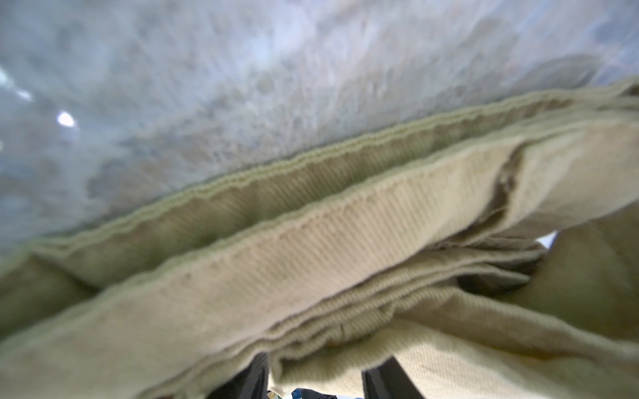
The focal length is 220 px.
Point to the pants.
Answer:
(311,262)

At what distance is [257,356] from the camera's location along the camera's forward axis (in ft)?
0.245

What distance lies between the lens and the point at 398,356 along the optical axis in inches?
3.00

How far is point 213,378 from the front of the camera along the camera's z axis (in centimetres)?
6.5

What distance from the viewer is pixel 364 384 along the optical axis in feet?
0.259

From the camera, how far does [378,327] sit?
7.7 centimetres
